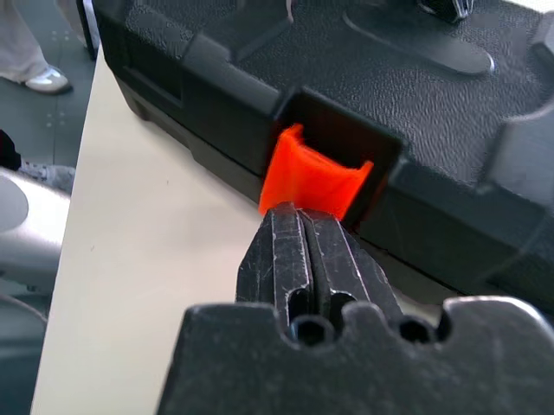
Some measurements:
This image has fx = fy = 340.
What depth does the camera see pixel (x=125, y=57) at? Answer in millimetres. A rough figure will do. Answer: approx. 148 mm
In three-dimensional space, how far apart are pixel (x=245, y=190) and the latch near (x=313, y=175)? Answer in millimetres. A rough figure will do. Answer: approx. 62 mm
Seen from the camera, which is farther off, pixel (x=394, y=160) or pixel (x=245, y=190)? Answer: pixel (x=245, y=190)
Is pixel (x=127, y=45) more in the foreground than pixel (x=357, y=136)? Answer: no
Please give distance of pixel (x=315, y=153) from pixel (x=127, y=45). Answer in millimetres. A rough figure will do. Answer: approx. 93 mm
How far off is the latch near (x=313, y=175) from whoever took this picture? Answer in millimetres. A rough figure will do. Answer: approx. 108 mm
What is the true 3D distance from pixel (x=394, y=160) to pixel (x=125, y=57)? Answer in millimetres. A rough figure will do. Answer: approx. 121 mm
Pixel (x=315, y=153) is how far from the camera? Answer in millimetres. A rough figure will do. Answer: approx. 110 mm
